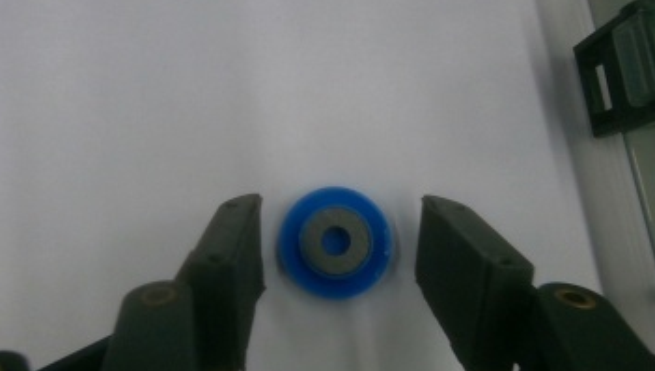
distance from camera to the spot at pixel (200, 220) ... 11.3cm
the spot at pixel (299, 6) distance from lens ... 12.3cm
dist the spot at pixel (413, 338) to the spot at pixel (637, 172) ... 7.9cm
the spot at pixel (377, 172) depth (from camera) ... 11.7cm
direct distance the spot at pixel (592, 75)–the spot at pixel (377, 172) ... 6.4cm
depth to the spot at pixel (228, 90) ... 11.9cm
